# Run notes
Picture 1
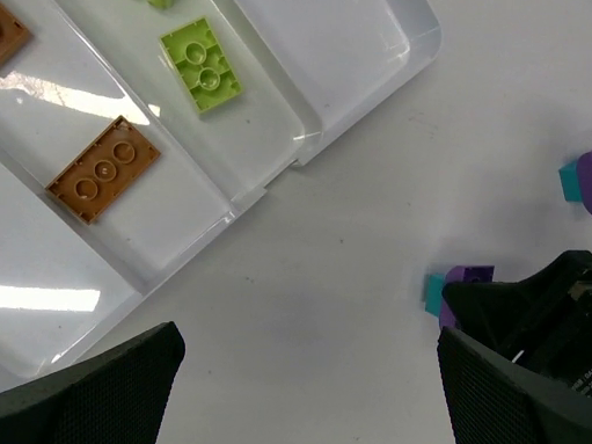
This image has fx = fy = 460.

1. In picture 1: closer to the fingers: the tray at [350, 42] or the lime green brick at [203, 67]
the lime green brick
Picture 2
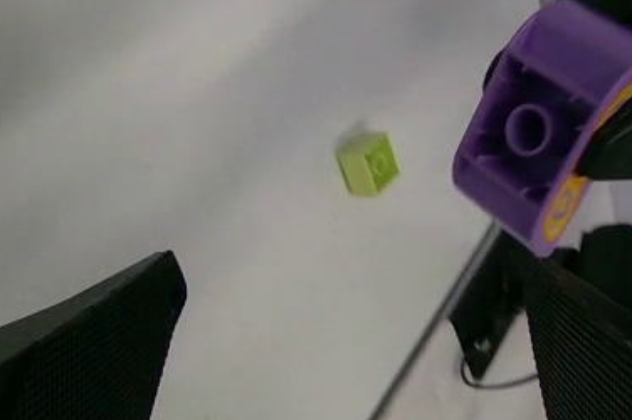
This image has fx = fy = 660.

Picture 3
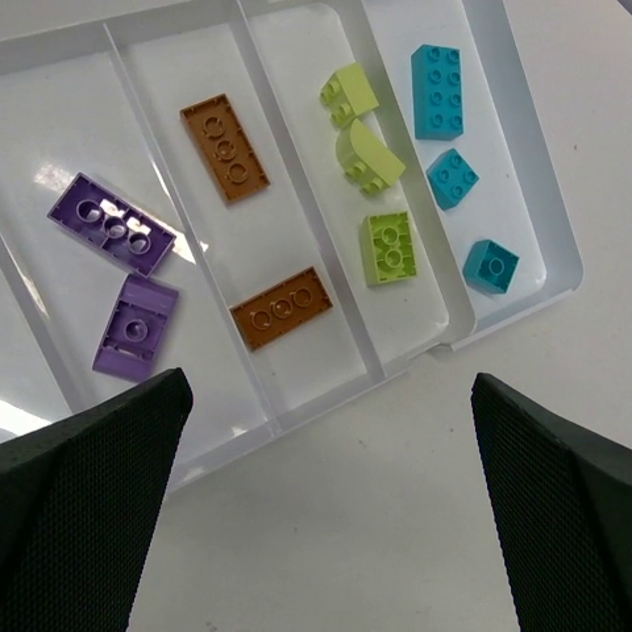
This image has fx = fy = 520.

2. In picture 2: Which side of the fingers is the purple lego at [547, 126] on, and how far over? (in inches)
1.8 inches right
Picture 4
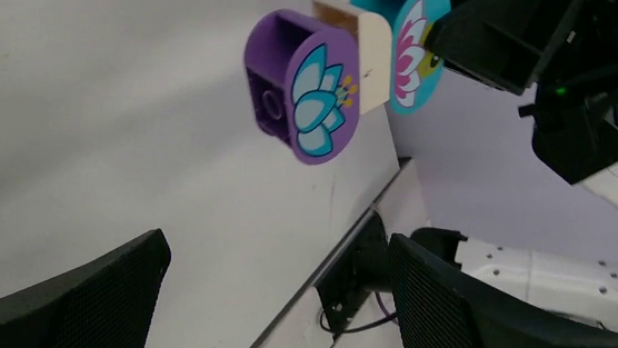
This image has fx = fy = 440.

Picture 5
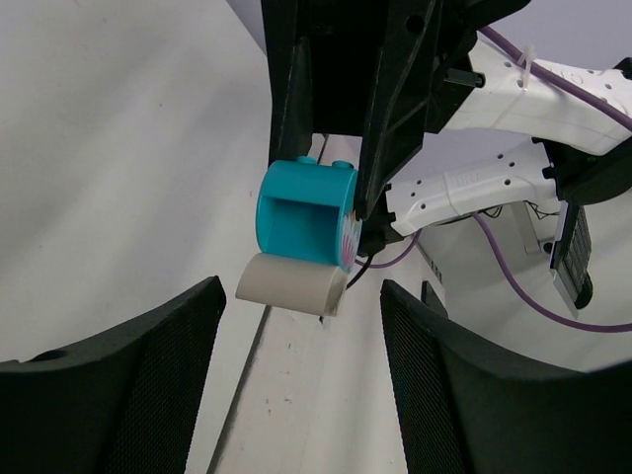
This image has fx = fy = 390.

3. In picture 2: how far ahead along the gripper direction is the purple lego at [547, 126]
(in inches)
1.2 inches
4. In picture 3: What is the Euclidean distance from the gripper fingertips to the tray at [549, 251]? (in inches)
13.1 inches
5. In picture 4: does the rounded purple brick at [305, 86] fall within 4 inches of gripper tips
yep
